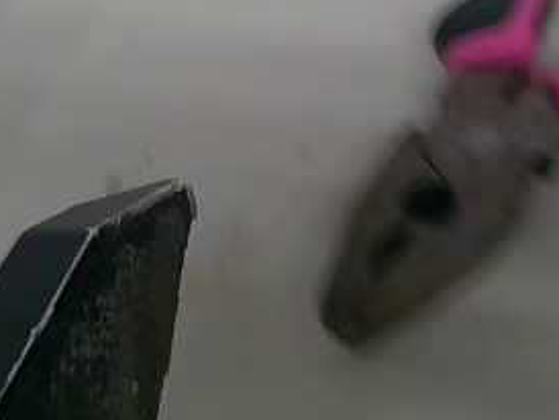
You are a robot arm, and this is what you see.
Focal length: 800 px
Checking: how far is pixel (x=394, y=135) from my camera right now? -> Roughly 15.8cm.
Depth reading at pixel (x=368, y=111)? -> Roughly 16.2cm.
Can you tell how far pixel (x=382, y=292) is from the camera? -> Roughly 13.4cm.
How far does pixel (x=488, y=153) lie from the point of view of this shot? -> Roughly 14.3cm.
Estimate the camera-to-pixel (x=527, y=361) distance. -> Roughly 12.6cm.
